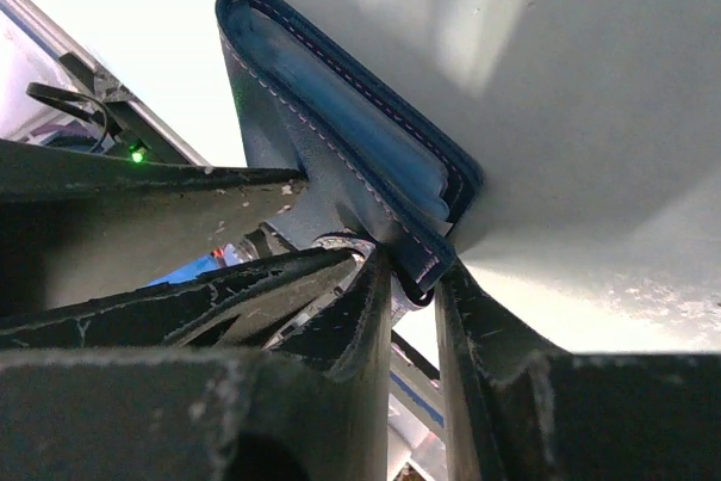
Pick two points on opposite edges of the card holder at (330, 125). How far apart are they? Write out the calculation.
Real size ≈ 6.8 cm
Edges: (229, 74), (454, 259)
Size in the image = √((454 − 229)² + (259 − 74)²) = 291 px
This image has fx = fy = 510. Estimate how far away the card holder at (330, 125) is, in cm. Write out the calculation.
Depth = focal length × real size / size in the image = 510 × 6.8 / 291 = 11.9 cm
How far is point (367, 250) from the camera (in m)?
0.136
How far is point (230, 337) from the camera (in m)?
0.115
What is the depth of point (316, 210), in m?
0.149
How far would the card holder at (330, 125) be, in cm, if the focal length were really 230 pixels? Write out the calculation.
Depth = focal length × real size / size in the image = 230 × 6.8 / 291 = 5.4 cm
